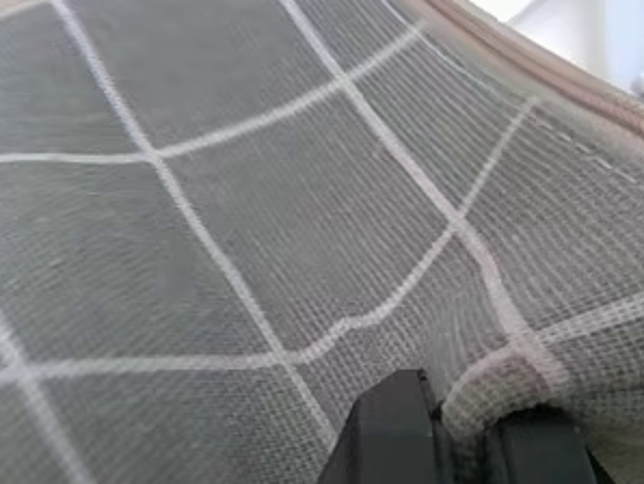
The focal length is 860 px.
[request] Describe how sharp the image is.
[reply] The image is rather soft and slightly blurry.
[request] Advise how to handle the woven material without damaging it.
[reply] Grip gently and avoid snagging the weave.
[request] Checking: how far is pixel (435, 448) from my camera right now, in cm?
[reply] 7.3
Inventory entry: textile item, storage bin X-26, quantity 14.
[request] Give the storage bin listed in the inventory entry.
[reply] The storage bin listed is X-26.
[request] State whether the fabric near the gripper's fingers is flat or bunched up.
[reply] Bunched up
